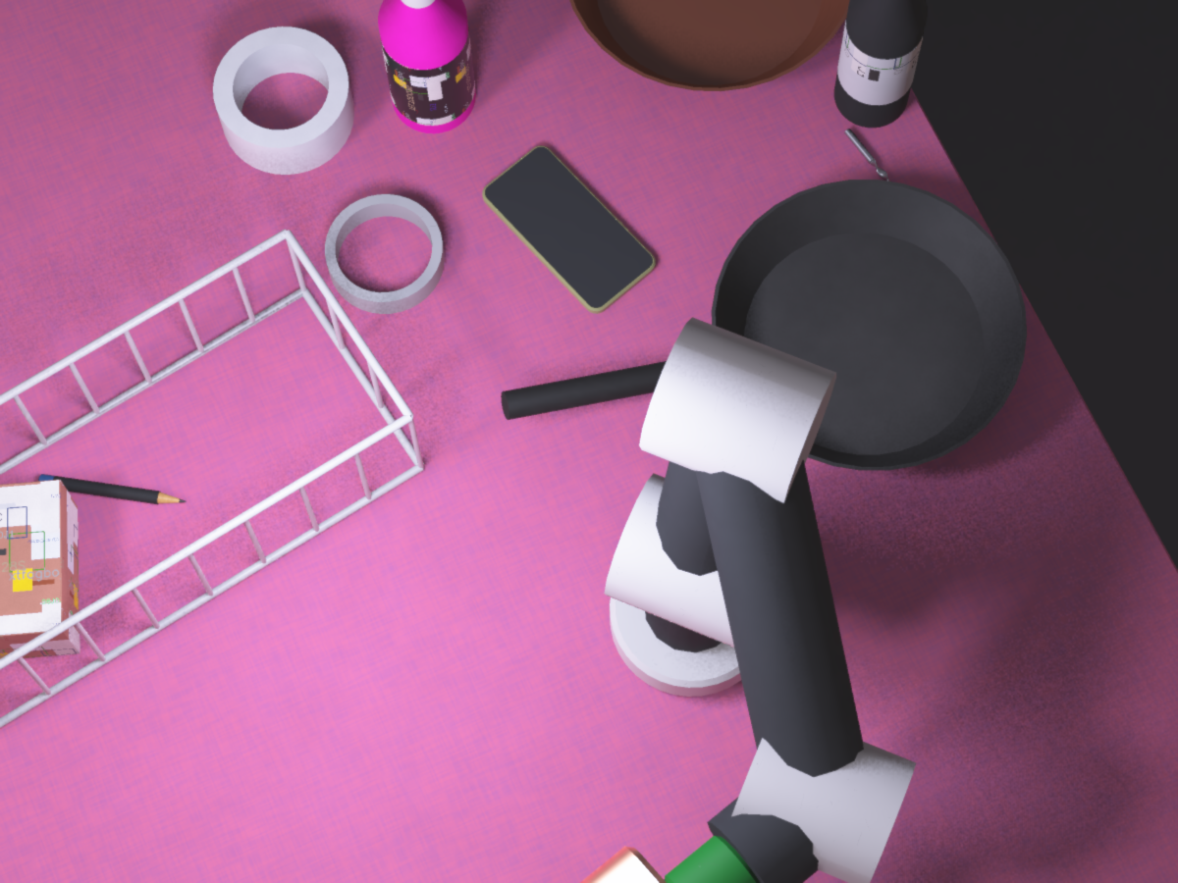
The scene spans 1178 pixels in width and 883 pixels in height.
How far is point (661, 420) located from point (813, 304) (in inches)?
16.03

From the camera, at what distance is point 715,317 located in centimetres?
194.0

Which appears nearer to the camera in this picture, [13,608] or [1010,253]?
[13,608]

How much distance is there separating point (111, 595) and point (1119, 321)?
1.40 m

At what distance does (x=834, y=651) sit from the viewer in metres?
1.66

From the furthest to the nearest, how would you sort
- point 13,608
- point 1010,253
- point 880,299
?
point 1010,253
point 880,299
point 13,608

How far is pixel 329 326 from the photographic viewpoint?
1.98 m

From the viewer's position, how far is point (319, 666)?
1898 mm

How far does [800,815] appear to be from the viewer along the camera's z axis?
1.66m

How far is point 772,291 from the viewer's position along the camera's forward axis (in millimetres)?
1991

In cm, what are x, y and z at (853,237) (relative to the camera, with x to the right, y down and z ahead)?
(20.8, -16.0, 200.6)

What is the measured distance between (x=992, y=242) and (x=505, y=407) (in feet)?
1.31

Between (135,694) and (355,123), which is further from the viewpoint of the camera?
(355,123)

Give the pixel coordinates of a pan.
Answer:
(862, 318)

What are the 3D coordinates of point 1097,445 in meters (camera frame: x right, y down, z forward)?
(0.390, 0.003, 1.949)

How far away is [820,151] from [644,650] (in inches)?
17.56

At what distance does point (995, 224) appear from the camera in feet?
9.38

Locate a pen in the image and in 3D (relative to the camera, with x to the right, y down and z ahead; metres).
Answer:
(113,491), at (-0.361, 0.038, 1.935)

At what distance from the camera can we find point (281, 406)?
196.7 cm
